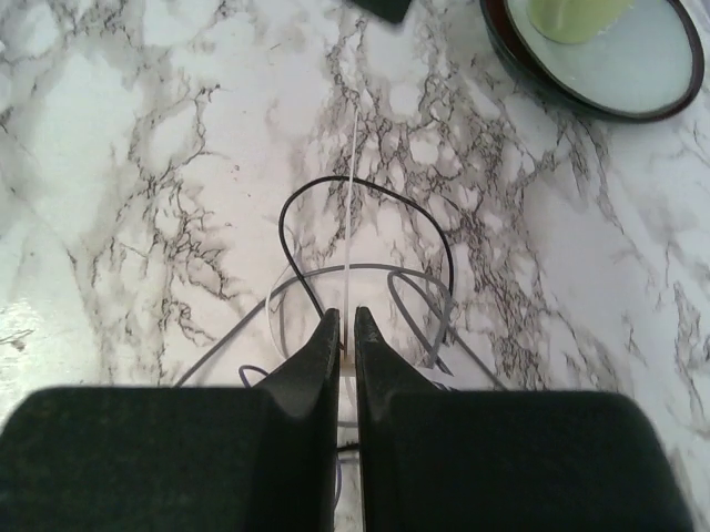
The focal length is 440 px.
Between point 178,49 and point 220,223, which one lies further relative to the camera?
point 178,49

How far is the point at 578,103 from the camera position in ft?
1.044

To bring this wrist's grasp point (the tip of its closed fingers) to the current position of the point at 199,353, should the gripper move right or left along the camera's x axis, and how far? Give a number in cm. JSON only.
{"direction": "left", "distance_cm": 7.8}

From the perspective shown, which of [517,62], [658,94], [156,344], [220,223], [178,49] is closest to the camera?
[156,344]

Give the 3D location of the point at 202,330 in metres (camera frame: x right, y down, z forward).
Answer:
(-0.083, 0.034, 0.234)

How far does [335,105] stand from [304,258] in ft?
0.382

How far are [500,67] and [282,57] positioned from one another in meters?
0.174

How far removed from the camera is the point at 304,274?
0.257 metres

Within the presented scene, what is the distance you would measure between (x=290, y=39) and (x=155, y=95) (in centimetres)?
10.5

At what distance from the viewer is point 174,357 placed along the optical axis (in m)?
0.227

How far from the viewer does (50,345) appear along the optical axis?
217 mm

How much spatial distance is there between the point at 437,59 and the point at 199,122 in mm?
188

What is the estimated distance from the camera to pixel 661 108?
13.18 inches

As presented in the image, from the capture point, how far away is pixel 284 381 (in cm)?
8.5

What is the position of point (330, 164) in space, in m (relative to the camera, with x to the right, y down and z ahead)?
(-0.018, -0.068, 0.285)

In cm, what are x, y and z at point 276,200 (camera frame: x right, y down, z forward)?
(-5.0, -4.2, 26.9)

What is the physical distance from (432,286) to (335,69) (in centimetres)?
17.2

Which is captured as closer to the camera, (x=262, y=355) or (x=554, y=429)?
(x=554, y=429)

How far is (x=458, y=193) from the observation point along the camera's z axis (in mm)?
299

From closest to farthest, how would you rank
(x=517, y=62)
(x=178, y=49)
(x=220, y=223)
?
(x=220, y=223)
(x=178, y=49)
(x=517, y=62)

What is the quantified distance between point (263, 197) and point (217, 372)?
0.351 feet

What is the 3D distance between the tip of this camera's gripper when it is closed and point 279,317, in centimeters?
10.4

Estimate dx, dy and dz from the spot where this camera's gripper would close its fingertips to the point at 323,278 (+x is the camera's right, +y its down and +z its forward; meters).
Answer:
(-0.014, -0.012, 0.109)

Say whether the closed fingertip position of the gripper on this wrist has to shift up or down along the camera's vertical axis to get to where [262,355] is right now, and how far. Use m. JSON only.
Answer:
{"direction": "down", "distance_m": 0.029}

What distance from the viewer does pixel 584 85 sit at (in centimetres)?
33.3

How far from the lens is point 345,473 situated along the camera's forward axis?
9.6cm
